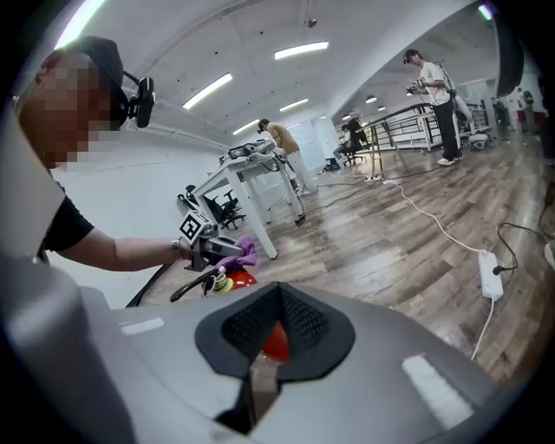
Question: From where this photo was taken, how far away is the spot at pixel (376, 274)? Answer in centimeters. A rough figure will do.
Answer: 51 centimeters

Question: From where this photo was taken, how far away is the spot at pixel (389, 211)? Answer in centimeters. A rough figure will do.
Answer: 85 centimeters

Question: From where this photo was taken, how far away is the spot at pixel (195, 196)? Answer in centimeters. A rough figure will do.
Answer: 104 centimeters

